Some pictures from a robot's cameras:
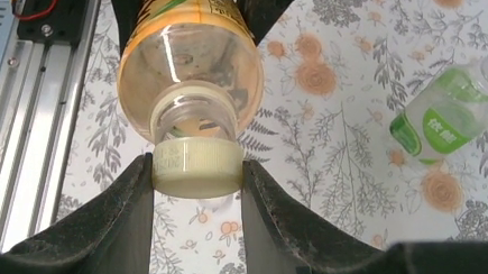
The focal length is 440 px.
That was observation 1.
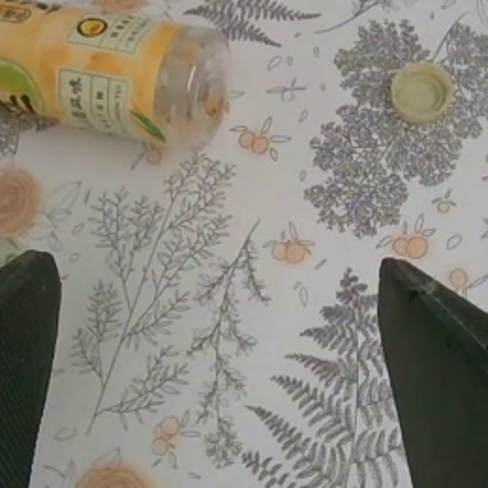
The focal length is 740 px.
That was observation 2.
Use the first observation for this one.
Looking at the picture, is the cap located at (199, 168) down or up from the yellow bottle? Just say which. down
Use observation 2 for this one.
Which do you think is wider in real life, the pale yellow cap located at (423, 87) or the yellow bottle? yellow bottle
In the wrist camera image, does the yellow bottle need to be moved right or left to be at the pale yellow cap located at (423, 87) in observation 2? right
